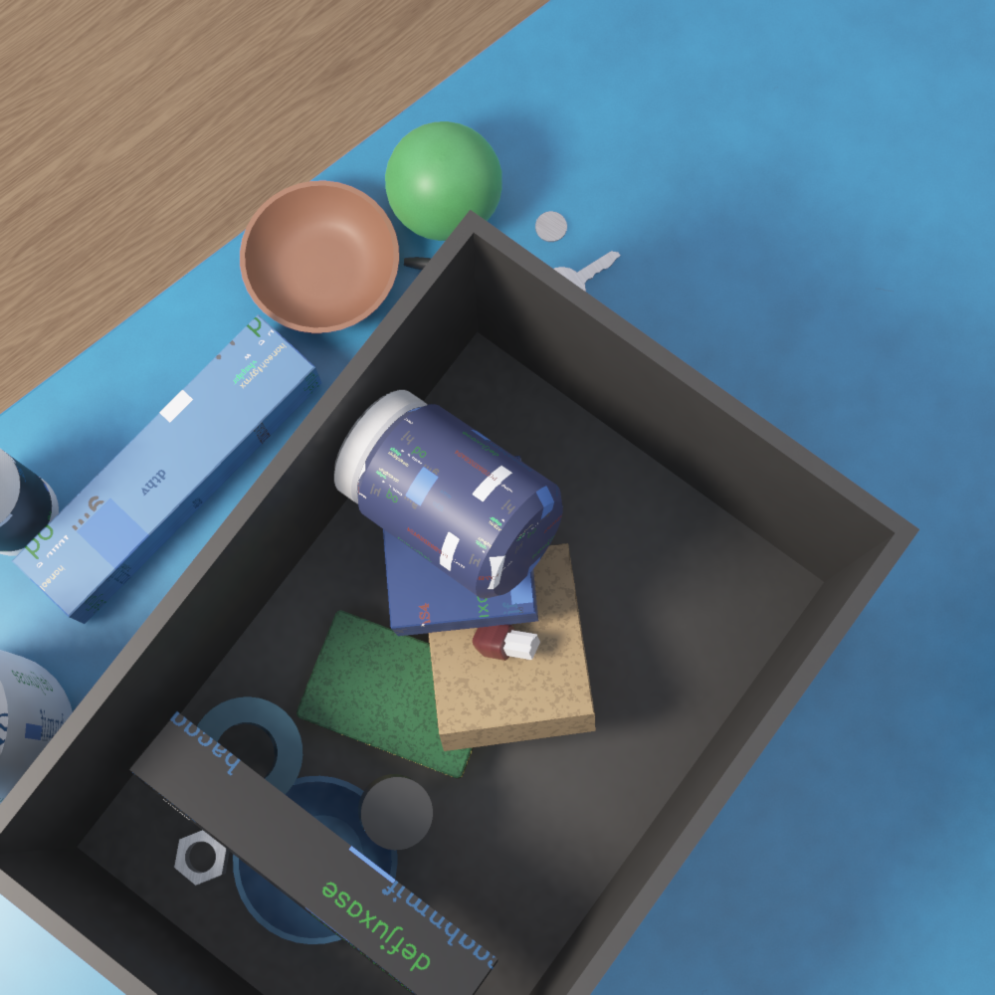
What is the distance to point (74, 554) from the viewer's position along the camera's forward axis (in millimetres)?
891

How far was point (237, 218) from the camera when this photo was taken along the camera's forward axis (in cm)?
169.2

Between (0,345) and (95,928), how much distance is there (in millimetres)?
1031

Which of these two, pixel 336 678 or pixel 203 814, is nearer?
pixel 203 814

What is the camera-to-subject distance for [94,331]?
1.669 metres

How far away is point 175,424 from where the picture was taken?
2.969 feet

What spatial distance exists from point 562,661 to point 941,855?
0.785ft

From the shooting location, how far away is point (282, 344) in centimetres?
91.4

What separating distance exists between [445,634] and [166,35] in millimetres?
1074

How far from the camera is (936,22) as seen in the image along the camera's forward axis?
989 mm

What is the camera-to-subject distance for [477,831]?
2.943 ft

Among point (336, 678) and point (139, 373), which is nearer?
point (336, 678)

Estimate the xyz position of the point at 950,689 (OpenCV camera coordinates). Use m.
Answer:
(0.252, 0.107, 0.915)

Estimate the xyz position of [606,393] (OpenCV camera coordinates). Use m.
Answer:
(0.058, -0.056, 0.880)

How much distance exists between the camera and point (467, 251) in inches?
31.46

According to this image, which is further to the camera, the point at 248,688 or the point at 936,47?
the point at 936,47

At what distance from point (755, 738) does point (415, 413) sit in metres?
0.223
